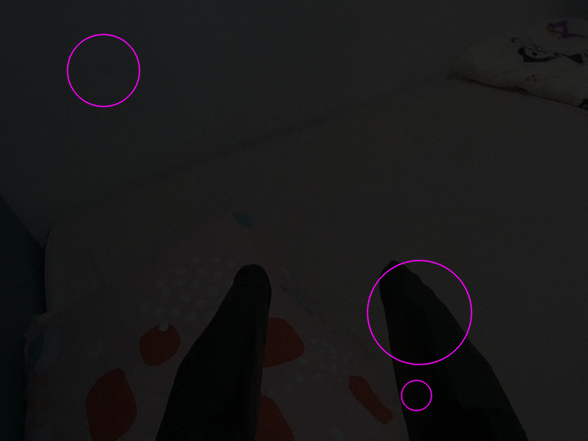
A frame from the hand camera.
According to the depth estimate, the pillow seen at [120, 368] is 37.1 cm from the camera.
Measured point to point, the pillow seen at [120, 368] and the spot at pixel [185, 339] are 6.8 cm apart.
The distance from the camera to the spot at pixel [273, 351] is 37.0 cm.
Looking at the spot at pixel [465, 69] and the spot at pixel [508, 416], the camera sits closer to the spot at pixel [508, 416].
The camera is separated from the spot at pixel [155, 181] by 86.2 cm.
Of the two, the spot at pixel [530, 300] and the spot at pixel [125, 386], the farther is the spot at pixel [530, 300].
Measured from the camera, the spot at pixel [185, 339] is 38.1 cm away.
